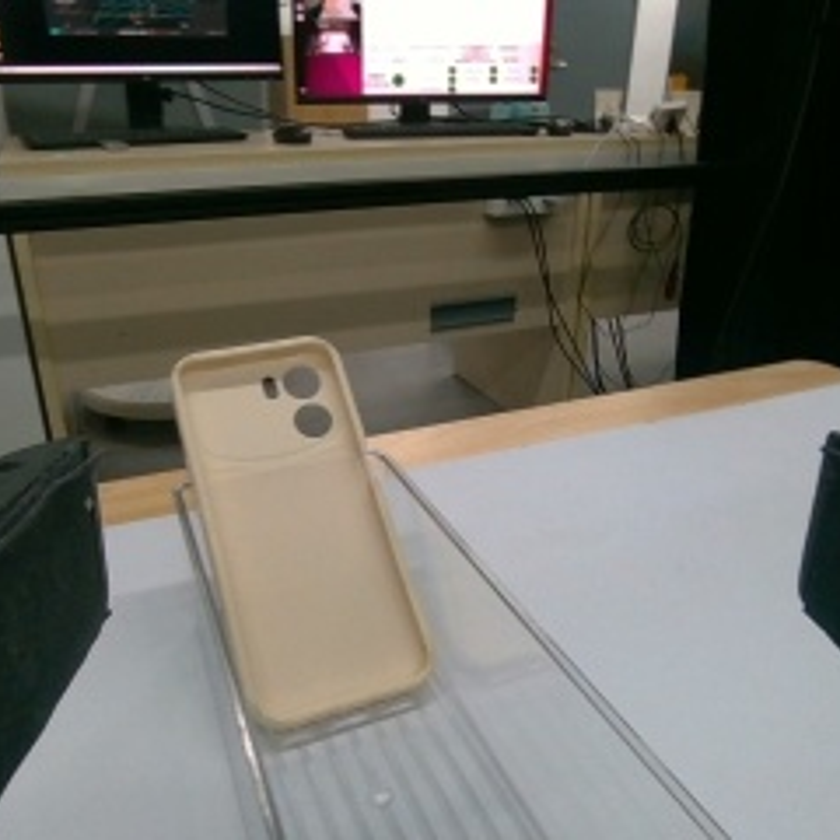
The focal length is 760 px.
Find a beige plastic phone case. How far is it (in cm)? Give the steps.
Position in the image: (327, 642)
Endpoints: (244, 348), (346, 708)
Apparent size = sqrt((346 - 244)^2 + (708 - 348)^2) = 374 px
Actual size: about 16.8 cm
Distance from the camera = focal length * actual size / apparent size = 760 * 16.8 / 374 = 34.1 cm
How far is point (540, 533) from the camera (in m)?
0.428
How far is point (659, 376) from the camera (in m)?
1.993
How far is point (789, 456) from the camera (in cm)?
51.2
